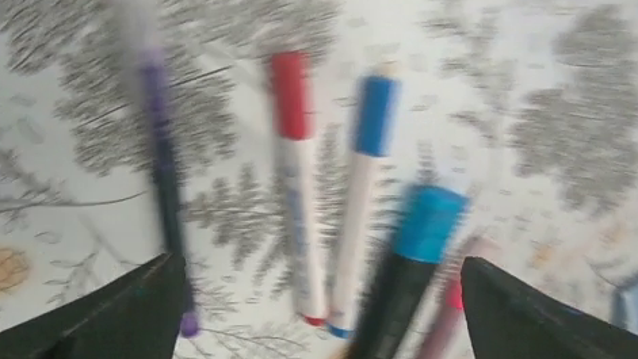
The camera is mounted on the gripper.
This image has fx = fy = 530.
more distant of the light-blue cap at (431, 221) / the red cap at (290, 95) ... The light-blue cap.
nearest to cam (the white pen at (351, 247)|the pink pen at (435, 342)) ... The white pen.
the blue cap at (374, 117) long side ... 3 cm.
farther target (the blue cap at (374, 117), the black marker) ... The black marker.
